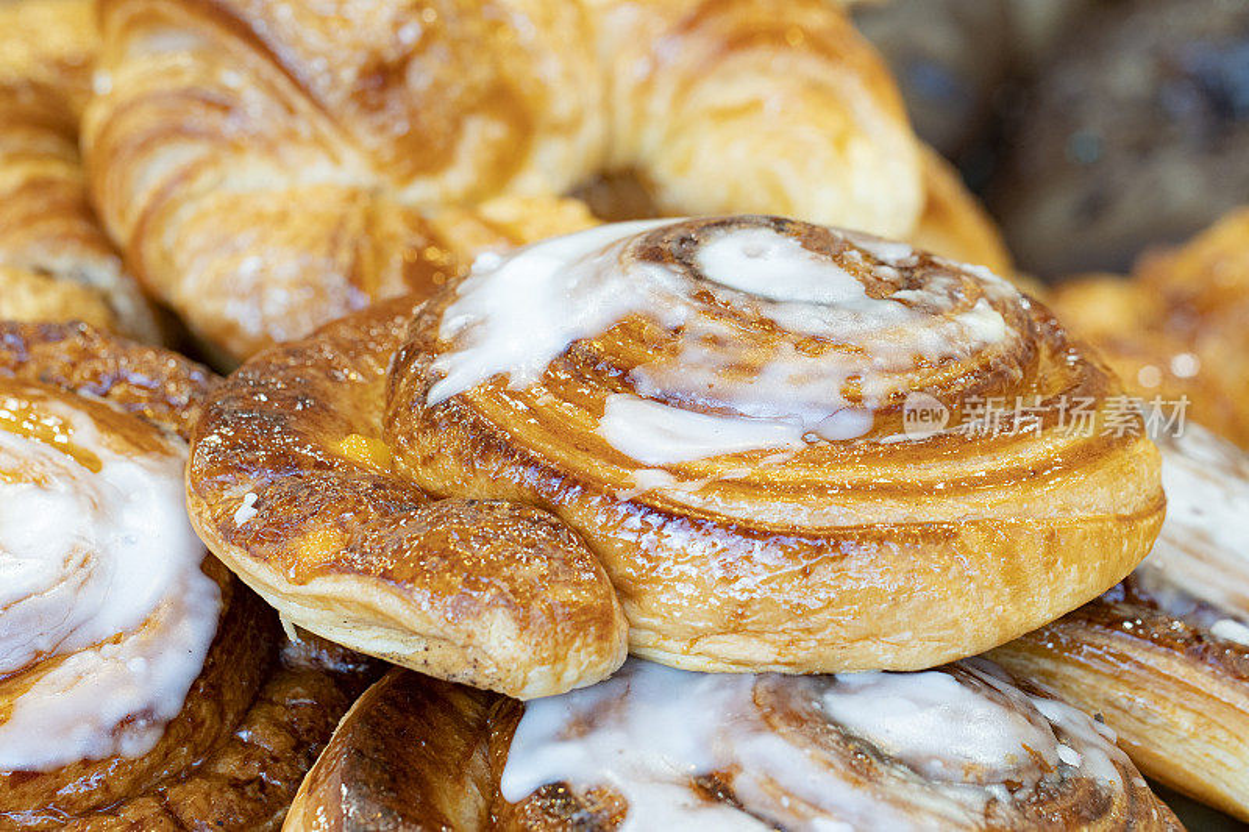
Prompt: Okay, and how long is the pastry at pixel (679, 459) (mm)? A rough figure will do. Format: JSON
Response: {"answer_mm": 120}

